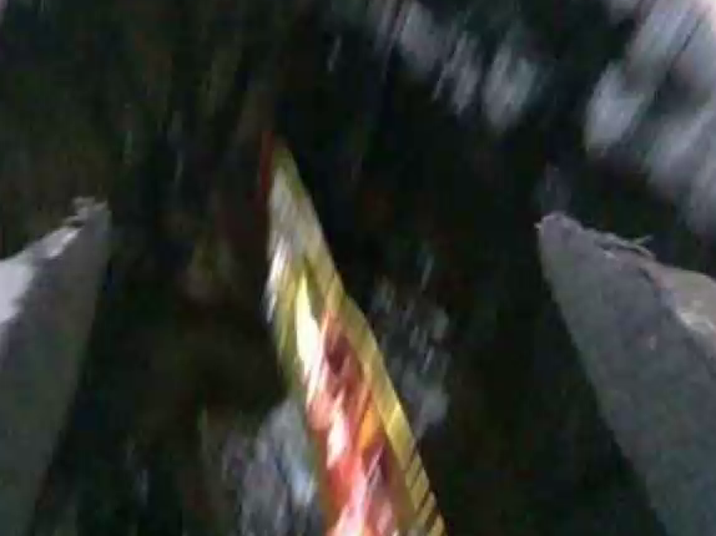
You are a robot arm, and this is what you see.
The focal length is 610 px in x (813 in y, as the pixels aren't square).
Tell me the distance between the camera and the surface at (299, 303). I need it in millimetres.
about 293mm

Where along the depth axis is the surface at (0, 124), counting from the camera? I need it in millimetres.
about 194mm

Out of the surface at (303, 166) and the surface at (36, 36), which one is the farther away?
the surface at (303, 166)

Which is closer to where the photo was taken from, the surface at (66, 13) or the surface at (304, 299)?
the surface at (66, 13)

Camera distance of the surface at (90, 28)? I need it in millimetres.
about 210mm

Length of the straight line joining the surface at (0, 124) and the surface at (90, 28)? I need it in millimetres.
about 42mm

What is the true 3D distance from the surface at (303, 166) to the surface at (304, 299)? I need it in millimetres.
about 51mm

